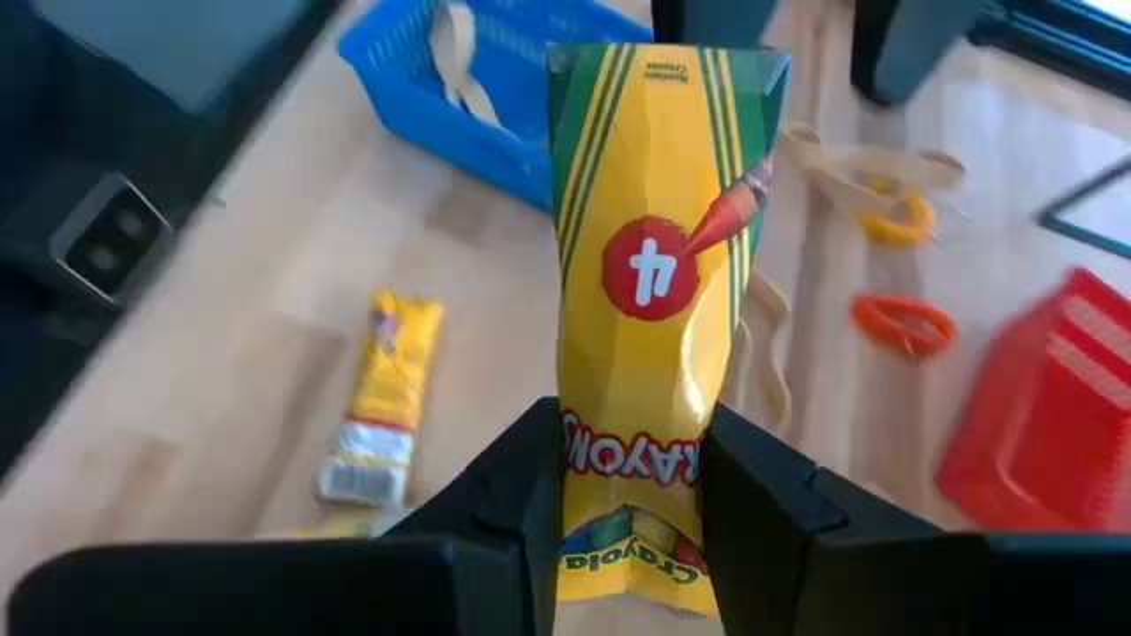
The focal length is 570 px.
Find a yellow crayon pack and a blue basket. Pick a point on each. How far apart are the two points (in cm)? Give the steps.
Yellow crayon pack: pixel (665, 112), depth: about 8.0 cm
Blue basket: pixel (386, 52), depth: about 29.8 cm
Gap across the image: about 15.8 cm
Depth gap = 29.8 - 8.0 = 21.8 cm
Distance = sqrt(gap across the image^2 + depth gap^2) = sqrt(15.8^2 + 21.8^2) = 26.9 cm
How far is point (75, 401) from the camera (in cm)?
23.9
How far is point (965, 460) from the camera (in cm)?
29.4
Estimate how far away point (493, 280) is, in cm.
30.3
